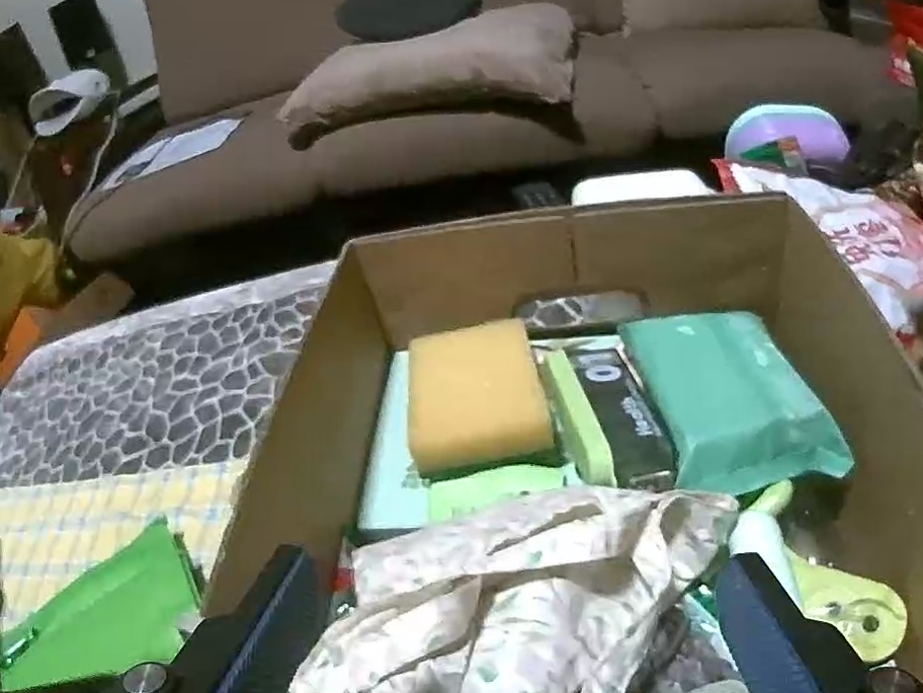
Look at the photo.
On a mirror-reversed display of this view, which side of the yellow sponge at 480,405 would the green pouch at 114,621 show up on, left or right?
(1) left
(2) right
(2) right
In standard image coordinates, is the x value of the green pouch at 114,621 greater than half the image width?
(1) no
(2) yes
(1) no
